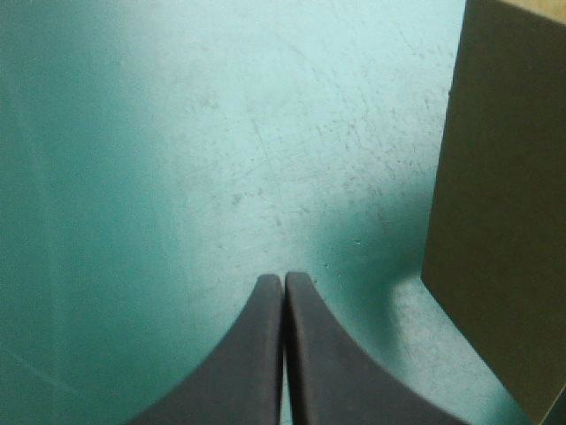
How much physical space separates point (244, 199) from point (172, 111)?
0.088 m

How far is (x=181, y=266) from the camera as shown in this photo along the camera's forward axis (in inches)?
11.33

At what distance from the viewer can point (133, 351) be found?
266 mm

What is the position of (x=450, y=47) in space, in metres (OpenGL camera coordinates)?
(0.155, 0.130, -0.401)

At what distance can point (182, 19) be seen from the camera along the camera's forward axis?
36.1cm

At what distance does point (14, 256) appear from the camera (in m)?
0.274

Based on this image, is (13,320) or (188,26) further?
(188,26)

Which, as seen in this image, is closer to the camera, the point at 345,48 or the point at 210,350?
the point at 210,350

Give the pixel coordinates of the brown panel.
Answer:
(504, 204)

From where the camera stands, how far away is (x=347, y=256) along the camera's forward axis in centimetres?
31.1

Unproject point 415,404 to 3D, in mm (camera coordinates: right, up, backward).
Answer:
(19, -30, -62)

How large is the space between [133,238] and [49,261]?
0.051 m

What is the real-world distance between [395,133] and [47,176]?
259 mm

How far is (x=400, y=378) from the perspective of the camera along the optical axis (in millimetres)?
286

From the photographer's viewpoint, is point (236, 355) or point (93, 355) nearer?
point (236, 355)

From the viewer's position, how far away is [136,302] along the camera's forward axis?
27.6 centimetres

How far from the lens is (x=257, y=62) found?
0.357 m

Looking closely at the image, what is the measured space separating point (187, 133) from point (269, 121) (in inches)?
2.49
